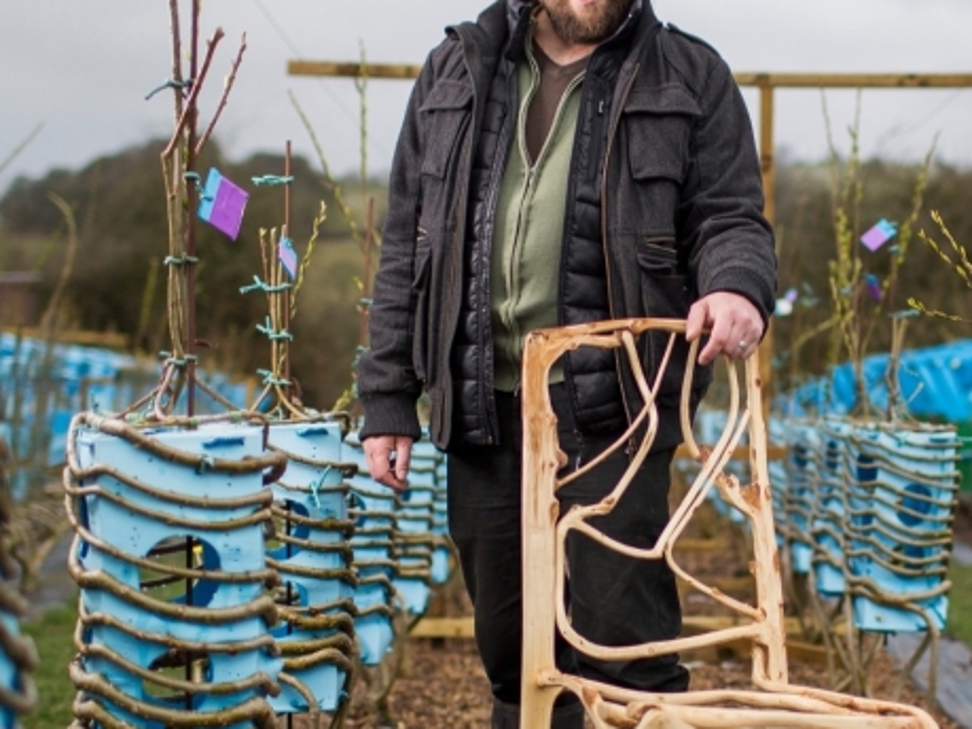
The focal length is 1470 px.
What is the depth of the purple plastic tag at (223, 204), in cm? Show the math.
Edges: (210, 167), (234, 240)
Real size ≈ 13.4 cm
Apparent size = √((234 - 210)² + (240 - 167)²) = 77 px
Distance from the camera = focal length × real size / apparent size = 1470 × 13.4 / 77 = 255.8 cm
